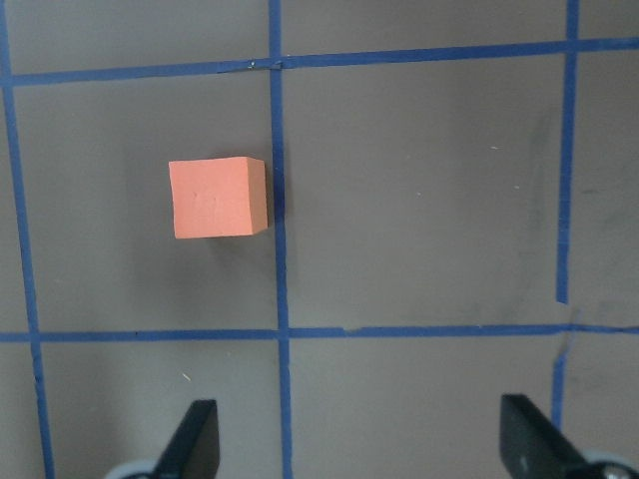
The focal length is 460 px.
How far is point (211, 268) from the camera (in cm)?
41.7
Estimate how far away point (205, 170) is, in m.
0.345
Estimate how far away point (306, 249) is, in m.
0.409
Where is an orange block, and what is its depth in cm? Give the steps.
Position in the image: (218, 194)
Opposite edges: (173, 199), (265, 194)
Size in the image = sqrt((265 - 173)^2 + (199 - 194)^2) = 92 px
True size ≈ 7.5 cm
Depth = focal length * true size / size in the image = 460 * 7.5 / 92 = 37.5 cm
